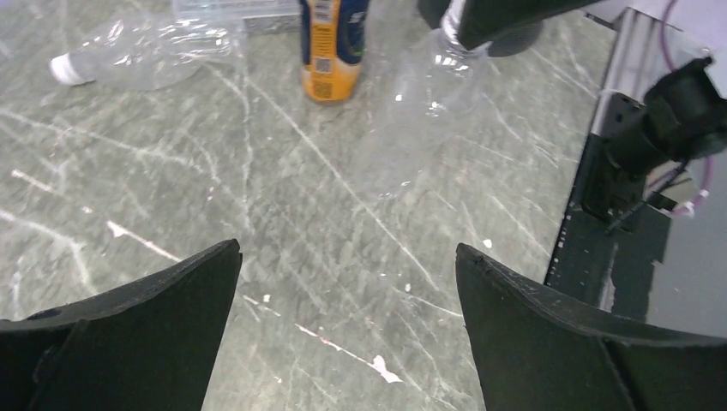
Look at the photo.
Is the horizontal gap from the white cap at pixel (67,76) to the left edge bigger than half the image width? Answer: No
If you stood facing the lens, would the bottle at pixel (334,17) be on your right compared to the white cap at pixel (67,76)? Answer: No
